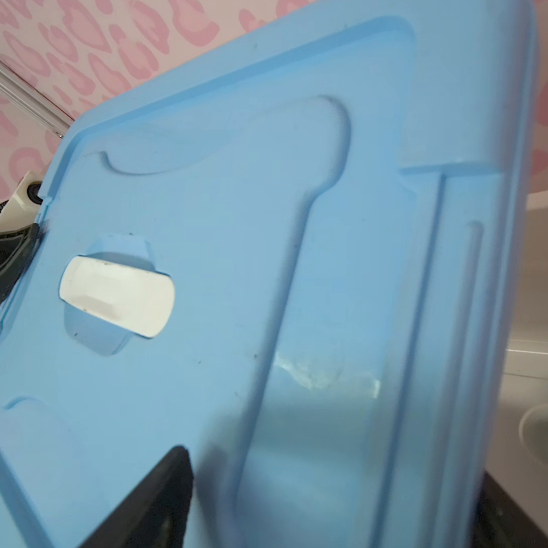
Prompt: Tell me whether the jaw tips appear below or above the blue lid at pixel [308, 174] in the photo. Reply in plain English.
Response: In the photo, the jaw tips are below the blue lid at pixel [308, 174].

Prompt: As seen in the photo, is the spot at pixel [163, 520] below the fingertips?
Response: Yes.

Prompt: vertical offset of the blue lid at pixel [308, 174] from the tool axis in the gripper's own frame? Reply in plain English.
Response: The up/down move of the end effector in its own frame that lines it up with the blue lid at pixel [308, 174] is 6.5 cm up.

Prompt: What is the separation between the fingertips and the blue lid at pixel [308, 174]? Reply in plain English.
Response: Straight-line range from the fingertips to the blue lid at pixel [308, 174]: 8.0 cm.

